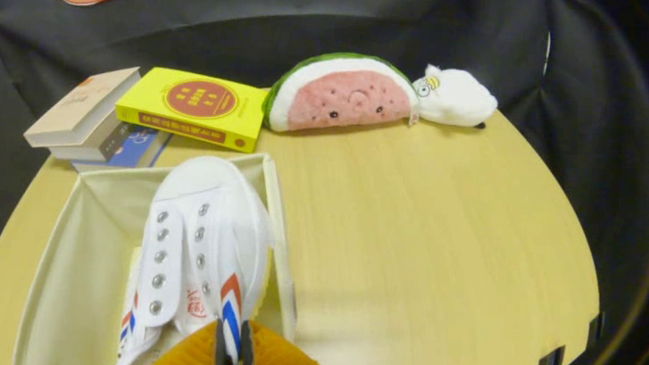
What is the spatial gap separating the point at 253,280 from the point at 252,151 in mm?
369

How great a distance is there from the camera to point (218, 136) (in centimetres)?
45.0

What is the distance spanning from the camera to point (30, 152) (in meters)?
0.544

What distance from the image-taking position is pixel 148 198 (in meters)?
0.240

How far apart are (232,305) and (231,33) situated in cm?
71.8

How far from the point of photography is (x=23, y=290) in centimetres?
21.1

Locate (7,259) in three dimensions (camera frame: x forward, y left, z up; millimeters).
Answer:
(240, 523, -151)

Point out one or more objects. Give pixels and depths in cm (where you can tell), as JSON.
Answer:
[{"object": "small white plush toy", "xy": [455, 96], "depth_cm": 52.0}, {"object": "white shoe", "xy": [198, 248]}, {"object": "blue book", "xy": [131, 150], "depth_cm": 41.2}, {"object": "watermelon slice", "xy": [344, 96], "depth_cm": 47.9}, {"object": "open cream fabric box", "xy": [65, 289], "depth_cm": 15.0}, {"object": "yellow book", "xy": [194, 107], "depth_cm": 44.8}]

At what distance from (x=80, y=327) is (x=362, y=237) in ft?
1.129

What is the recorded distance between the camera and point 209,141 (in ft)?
1.492

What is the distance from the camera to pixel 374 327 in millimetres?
274

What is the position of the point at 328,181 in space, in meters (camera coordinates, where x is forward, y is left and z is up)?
(0.443, -0.006, 0.002)

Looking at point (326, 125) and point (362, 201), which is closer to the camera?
point (362, 201)

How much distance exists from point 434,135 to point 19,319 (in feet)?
2.674

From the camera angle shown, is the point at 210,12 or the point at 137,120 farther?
the point at 210,12

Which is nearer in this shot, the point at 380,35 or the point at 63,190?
the point at 63,190

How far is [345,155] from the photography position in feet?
1.610

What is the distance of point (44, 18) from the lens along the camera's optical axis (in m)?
0.362
